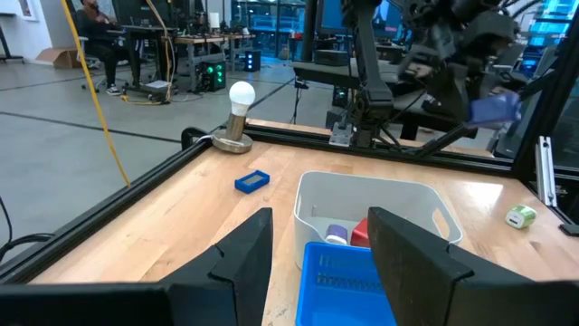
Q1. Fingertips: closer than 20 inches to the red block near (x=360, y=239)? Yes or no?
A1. Yes

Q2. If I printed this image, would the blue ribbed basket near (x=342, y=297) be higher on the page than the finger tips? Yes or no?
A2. No

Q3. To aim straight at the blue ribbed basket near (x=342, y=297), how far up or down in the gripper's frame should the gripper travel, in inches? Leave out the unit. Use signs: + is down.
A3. 7.8

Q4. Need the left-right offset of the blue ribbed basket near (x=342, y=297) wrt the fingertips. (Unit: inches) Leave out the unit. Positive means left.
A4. -1.9

